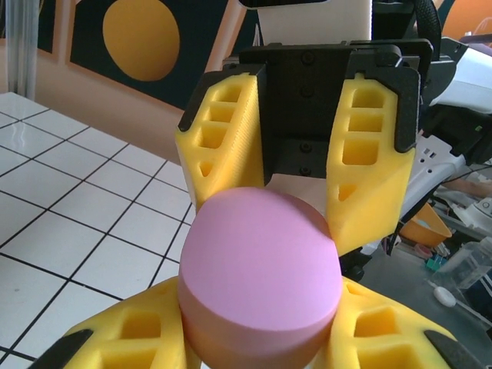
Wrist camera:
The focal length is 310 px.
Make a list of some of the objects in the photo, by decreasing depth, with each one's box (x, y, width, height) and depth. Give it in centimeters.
- orange plastic bowl: [401, 204, 51, 44]; 89.7 cm
- teal plastic object: [426, 255, 21, 16]; 82.6 cm
- clear plastic container: [430, 238, 62, 88]; 74.2 cm

